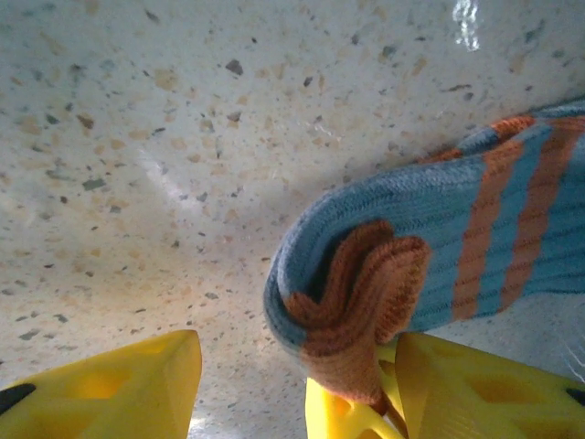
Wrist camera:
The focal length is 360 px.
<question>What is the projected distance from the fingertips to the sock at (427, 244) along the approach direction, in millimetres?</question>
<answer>14mm.</answer>
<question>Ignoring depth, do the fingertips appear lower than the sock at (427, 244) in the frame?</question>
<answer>Yes.</answer>
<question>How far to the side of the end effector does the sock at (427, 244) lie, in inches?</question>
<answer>1.3in right.</answer>
